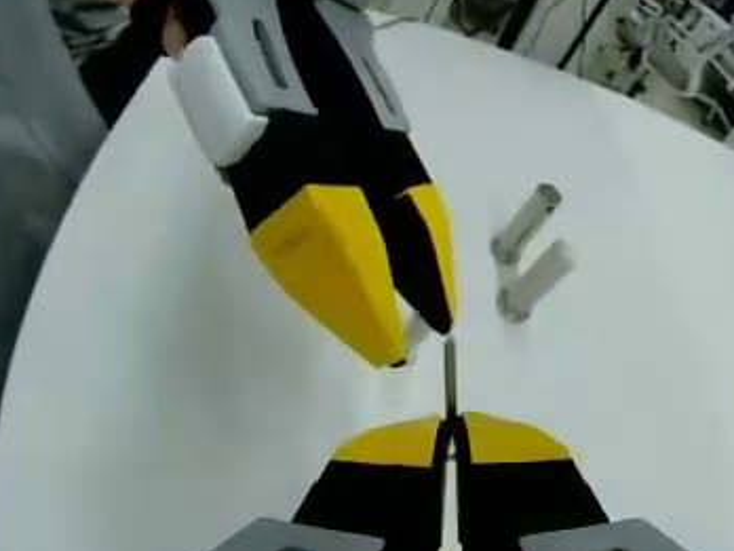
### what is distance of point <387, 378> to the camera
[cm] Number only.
24.2

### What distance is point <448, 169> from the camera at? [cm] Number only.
34.9

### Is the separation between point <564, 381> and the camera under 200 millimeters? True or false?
false

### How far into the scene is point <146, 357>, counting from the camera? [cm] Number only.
21.2

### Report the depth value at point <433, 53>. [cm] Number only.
45.3

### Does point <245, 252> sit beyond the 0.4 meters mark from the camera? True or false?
false

